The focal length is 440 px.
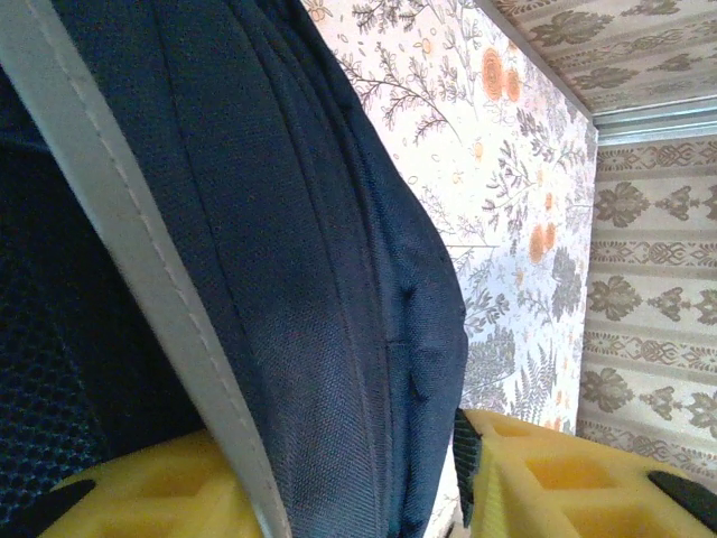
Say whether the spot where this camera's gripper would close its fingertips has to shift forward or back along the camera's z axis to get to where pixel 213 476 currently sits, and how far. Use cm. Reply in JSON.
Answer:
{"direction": "back", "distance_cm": 2.8}

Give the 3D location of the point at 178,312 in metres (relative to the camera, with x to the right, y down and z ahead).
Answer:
(-0.029, 0.007, 0.068)

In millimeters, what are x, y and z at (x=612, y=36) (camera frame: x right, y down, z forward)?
(248, -231, 428)

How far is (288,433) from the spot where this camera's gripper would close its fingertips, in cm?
1.8

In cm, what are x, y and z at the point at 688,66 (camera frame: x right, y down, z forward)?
(36.6, -22.8, 48.4)

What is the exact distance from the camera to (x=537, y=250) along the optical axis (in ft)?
1.486

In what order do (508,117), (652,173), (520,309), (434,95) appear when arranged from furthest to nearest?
(652,173)
(520,309)
(508,117)
(434,95)

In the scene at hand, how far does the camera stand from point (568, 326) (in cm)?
55.6

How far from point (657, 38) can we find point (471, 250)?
31.0 cm

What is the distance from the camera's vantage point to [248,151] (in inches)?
3.61

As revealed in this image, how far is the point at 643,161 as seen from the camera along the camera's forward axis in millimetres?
636

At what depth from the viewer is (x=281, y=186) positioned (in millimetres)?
97

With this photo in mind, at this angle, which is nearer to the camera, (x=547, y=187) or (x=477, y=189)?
(x=477, y=189)

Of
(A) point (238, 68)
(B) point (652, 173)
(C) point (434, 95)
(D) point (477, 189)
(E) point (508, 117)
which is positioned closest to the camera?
(A) point (238, 68)

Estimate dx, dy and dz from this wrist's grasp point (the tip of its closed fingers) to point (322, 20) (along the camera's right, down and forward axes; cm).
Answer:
(-2.1, -15.5, 11.6)

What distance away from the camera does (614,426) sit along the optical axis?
25.75 inches

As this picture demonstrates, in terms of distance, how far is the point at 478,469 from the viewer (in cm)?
7.5

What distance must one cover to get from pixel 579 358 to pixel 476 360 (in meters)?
0.329

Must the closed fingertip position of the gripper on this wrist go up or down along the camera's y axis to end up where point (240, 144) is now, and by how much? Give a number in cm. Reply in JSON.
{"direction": "up", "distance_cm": 6.0}

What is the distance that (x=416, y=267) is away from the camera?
14.6 centimetres

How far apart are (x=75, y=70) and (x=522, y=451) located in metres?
0.088

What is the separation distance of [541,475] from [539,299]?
0.426 meters

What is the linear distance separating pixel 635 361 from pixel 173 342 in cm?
72.5

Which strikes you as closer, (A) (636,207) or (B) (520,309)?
(B) (520,309)

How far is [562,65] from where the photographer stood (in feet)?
1.628

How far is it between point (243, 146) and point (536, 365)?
0.458 m

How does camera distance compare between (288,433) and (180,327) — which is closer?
(180,327)
